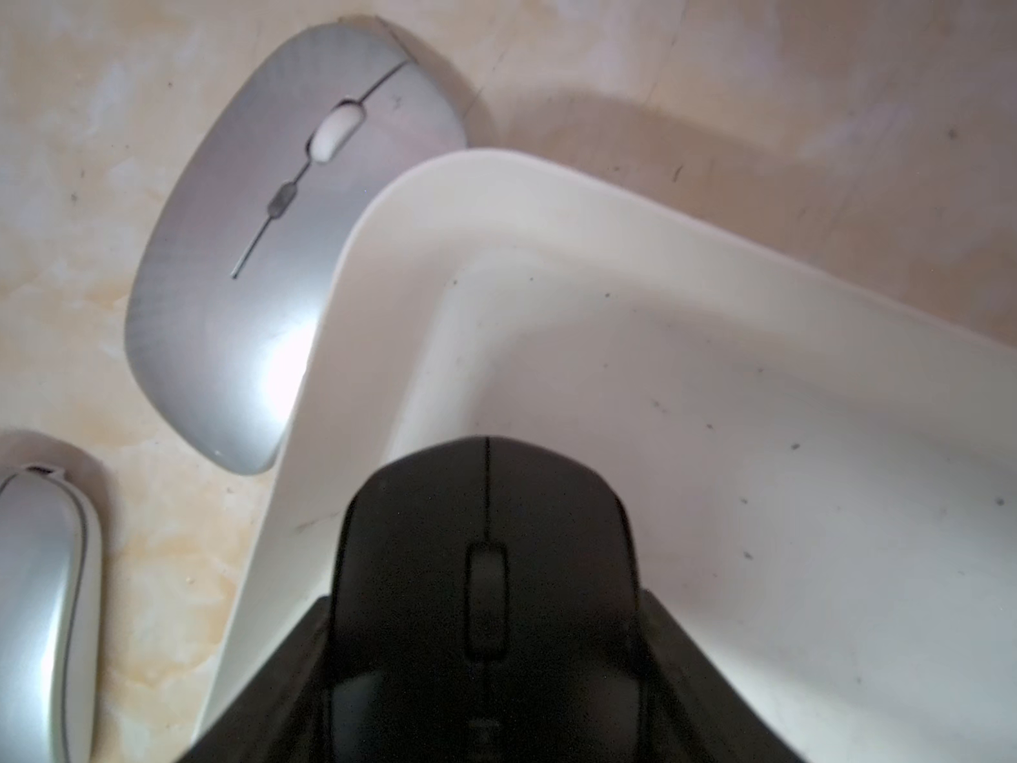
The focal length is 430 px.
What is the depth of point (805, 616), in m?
0.11
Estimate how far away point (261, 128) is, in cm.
10.3
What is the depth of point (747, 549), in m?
0.11
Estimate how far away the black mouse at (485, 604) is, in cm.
7.2
